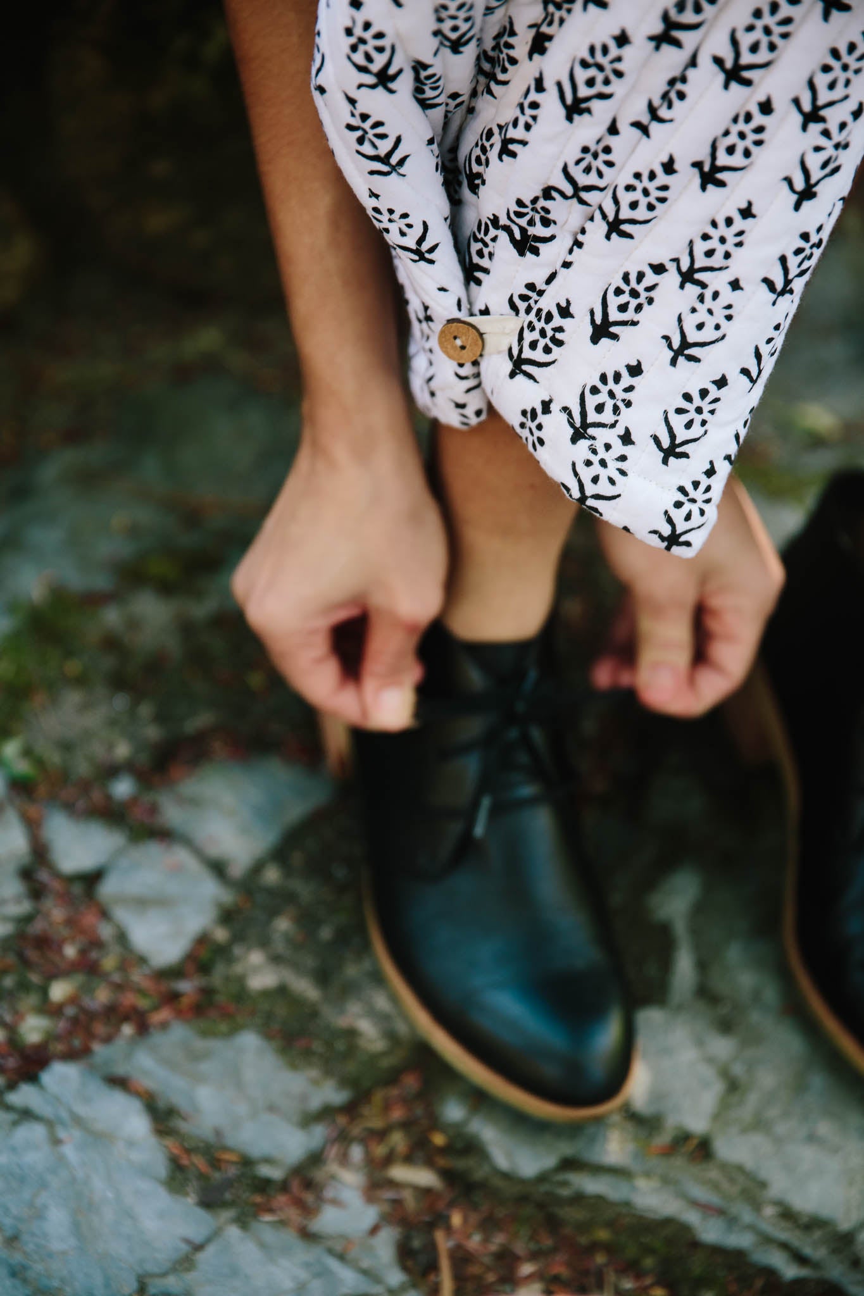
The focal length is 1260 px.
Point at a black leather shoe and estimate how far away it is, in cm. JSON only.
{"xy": [495, 884], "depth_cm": 47.5}
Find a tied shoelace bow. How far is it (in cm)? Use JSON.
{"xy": [500, 747], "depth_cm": 48.6}
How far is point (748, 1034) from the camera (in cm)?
48.9
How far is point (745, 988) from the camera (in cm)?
50.2
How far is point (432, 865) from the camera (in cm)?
48.1
